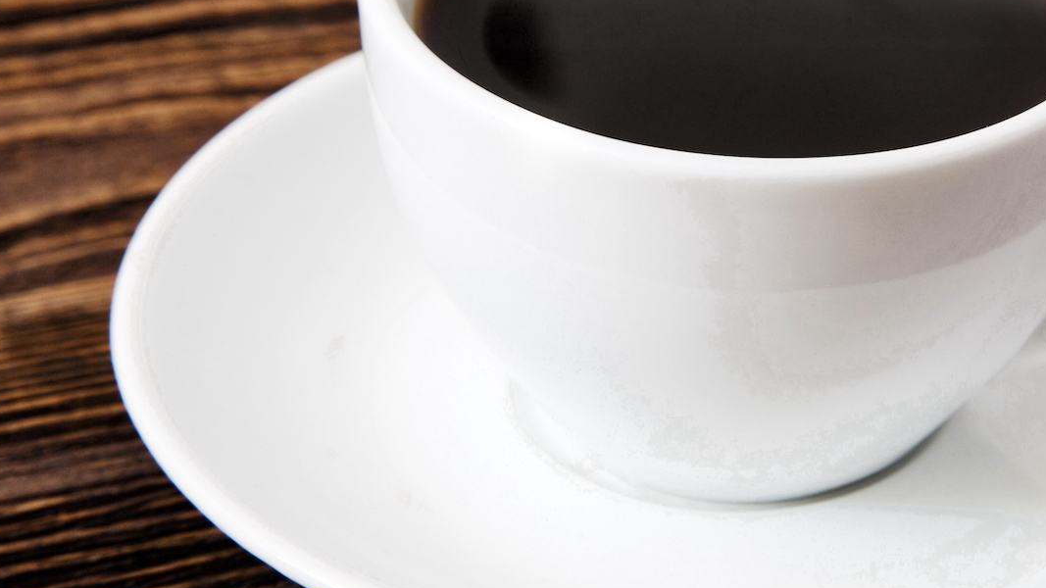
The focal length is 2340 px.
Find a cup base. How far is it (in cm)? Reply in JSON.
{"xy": [622, 484], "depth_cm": 28.7}
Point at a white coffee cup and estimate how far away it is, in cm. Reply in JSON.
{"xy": [794, 249], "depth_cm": 25.0}
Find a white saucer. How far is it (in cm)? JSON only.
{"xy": [648, 584], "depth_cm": 26.9}
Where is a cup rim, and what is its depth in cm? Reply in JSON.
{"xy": [718, 165], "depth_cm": 24.5}
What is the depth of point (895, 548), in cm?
27.5
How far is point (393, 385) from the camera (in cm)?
29.8
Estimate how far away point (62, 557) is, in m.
0.290
